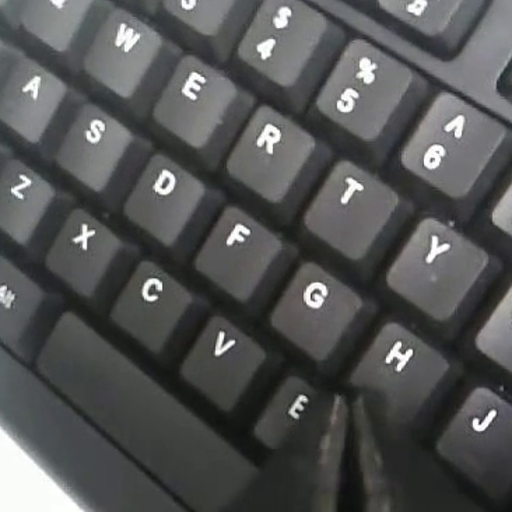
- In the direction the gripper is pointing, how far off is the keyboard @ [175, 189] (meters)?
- 0.035 m
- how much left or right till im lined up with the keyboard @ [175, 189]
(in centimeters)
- left: 3.4 cm
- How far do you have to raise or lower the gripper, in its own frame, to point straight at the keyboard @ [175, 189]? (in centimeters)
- up: 4.4 cm
